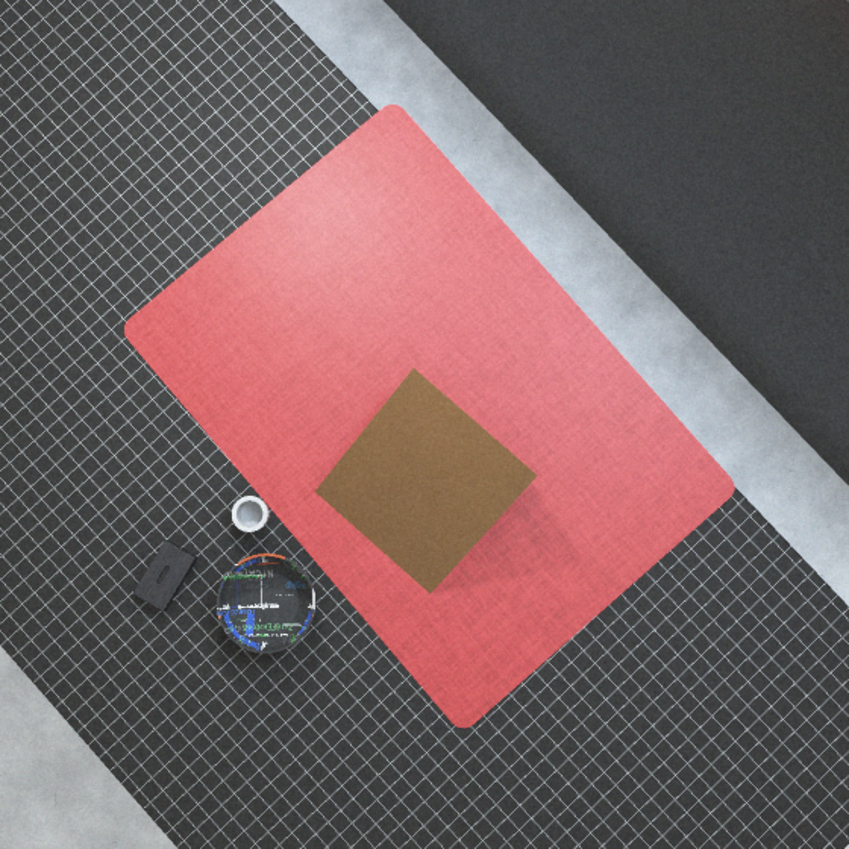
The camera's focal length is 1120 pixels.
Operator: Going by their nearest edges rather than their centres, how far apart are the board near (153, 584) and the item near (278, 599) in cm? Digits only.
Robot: 4
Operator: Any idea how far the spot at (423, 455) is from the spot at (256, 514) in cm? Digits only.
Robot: 19
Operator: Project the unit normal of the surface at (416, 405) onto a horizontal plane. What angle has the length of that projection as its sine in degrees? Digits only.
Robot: 27
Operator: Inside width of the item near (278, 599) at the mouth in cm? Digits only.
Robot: 9
